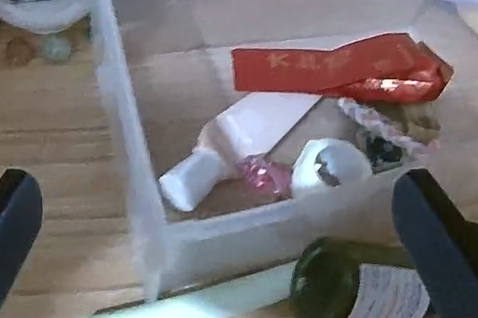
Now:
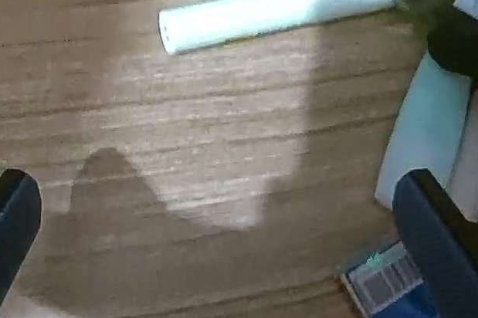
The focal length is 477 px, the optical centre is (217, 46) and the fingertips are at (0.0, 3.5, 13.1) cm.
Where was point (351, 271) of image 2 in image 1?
out of view
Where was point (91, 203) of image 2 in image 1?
out of view
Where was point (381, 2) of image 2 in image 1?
[283, 295]
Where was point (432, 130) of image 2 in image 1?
out of view
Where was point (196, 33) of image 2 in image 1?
out of view
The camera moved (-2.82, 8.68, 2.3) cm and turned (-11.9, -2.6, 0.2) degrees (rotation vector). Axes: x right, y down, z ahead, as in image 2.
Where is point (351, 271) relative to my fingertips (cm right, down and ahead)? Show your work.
Same point in image 1: out of view, so can't triangulate
Depth ≈ 12.2 cm
Right of the camera ≈ 3.9 cm
Down from the camera ≈ 6.5 cm
From the fingertips = (right, down, depth) − fingertips = (3.9, 6.5, 12.2) − (0.0, 3.5, 13.1) = (3.9, 3.0, -0.9) cm
If I closed now, would that point be between the fingertips? no
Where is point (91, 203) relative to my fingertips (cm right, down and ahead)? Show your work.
Same point in image 1: out of view, so can't triangulate
Depth ≈ 13.3 cm
Right of the camera ≈ -3.7 cm
Down from the camera ≈ 4.7 cm
From the fingertips = (right, down, depth) − fingertips = (-3.7, 4.7, 13.3) − (0.0, 3.5, 13.1) = (-3.7, 1.2, 0.2) cm
If I closed now, would that point be between the fingertips? maybe
